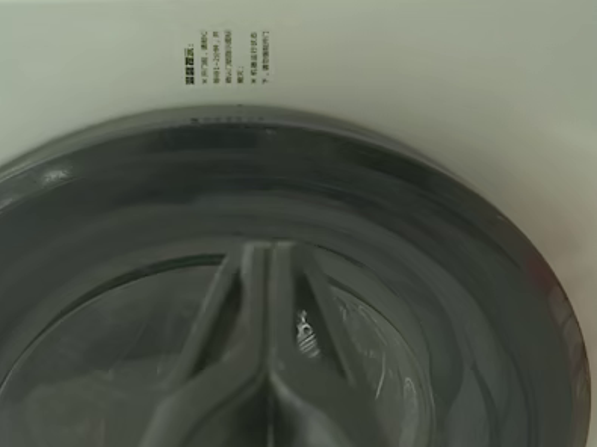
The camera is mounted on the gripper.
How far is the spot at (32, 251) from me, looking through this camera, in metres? 0.434 metres
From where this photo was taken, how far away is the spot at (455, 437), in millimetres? 526 millimetres
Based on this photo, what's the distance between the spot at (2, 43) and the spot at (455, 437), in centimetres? 39.1 centimetres
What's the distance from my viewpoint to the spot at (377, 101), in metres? 0.445 metres
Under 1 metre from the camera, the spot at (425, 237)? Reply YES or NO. YES
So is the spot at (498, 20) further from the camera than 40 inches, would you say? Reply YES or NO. NO
